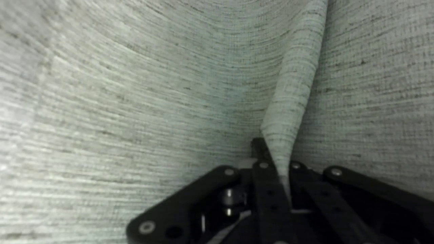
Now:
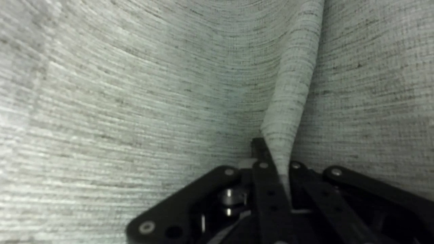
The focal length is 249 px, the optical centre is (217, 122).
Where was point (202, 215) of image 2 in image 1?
on the gripper
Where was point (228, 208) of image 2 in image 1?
moved
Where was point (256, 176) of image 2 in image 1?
on the gripper
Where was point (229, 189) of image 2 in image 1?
on the gripper
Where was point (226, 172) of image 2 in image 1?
on the gripper
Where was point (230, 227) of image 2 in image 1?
on the gripper
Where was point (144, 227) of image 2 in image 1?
on the gripper
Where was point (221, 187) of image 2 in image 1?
on the gripper
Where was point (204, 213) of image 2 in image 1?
on the gripper
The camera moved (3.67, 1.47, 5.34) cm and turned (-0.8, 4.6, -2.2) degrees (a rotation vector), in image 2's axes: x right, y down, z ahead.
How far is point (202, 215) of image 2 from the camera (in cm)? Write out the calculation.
Match in image 1: it moves with the camera, so can't triangulate
Depth by eye: about 10.2 cm
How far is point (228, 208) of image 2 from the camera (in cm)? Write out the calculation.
Match in image 1: it moved, so can't triangulate
Depth by eye: about 12.1 cm
